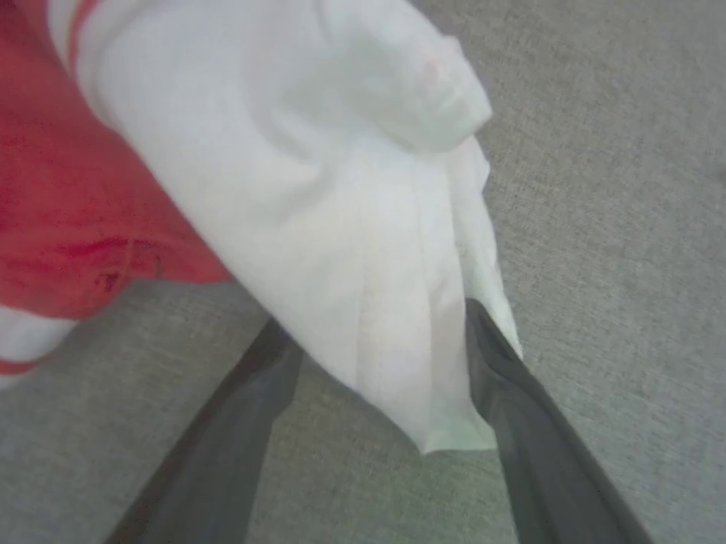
Question: Do you think pixel (644, 223) or pixel (267, 382) is closer to the camera?
Answer: Pixel (267, 382)

Question: Pixel (572, 370) is how far from the camera, in cm?
Answer: 10.7 cm

Question: Please estimate how far pixel (644, 223) lies from pixel (267, 382). [cm]
Answer: 12.7 cm

Question: Say the depth of pixel (703, 37). [cm]
Answer: 14.4 cm

